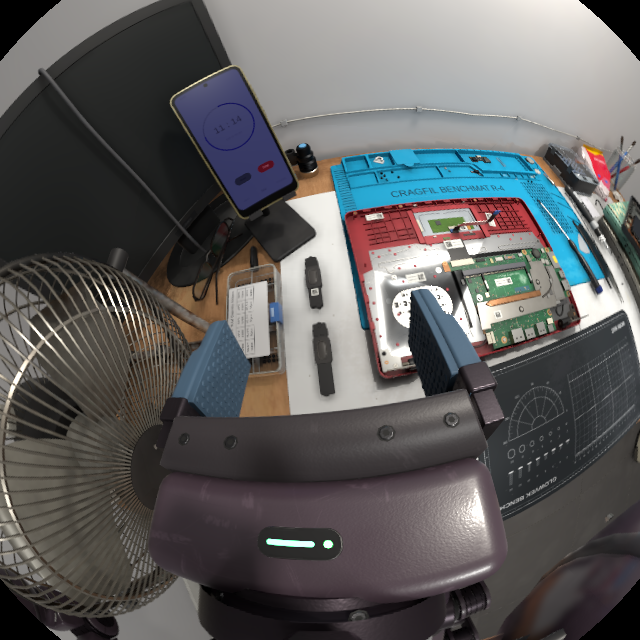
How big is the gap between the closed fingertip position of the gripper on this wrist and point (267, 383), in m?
0.16

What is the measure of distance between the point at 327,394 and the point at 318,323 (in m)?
0.07

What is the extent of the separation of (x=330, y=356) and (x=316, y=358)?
0.01 metres

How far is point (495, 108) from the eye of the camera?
24.3cm

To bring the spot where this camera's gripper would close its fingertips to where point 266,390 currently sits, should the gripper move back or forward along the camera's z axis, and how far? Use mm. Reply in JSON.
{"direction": "forward", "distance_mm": 130}

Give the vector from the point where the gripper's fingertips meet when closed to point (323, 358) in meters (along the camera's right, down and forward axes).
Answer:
(0.003, 0.032, 0.118)

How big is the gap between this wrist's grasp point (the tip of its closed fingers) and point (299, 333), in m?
0.14

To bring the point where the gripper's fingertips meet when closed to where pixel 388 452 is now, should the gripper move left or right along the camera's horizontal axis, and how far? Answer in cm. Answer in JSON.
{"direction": "right", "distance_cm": 1.6}

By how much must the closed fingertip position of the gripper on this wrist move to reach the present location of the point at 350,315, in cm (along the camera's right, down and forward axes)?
(3.3, -1.2, 13.6)

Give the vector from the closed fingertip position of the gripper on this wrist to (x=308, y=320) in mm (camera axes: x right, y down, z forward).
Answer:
(-13, -6, 143)

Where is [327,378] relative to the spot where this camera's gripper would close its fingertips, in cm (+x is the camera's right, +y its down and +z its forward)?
(0.7, 5.2, 11.3)

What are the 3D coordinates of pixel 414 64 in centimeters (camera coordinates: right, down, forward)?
(13.6, -36.8, 20.0)

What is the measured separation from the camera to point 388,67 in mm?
211

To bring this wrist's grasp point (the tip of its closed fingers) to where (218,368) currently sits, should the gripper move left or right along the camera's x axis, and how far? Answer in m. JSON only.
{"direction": "left", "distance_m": 0.048}

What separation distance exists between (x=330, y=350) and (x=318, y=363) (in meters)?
0.02

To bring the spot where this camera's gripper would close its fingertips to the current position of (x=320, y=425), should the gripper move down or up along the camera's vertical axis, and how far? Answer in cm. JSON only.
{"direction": "down", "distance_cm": 2.2}

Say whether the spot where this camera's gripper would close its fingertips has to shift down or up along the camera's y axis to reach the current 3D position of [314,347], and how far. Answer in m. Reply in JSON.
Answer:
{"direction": "down", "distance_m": 0.022}

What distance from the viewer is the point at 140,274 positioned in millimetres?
248

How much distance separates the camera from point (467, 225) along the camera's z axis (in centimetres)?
25.1

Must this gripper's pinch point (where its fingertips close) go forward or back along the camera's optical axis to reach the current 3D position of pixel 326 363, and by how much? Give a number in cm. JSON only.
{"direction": "forward", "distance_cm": 11.8}
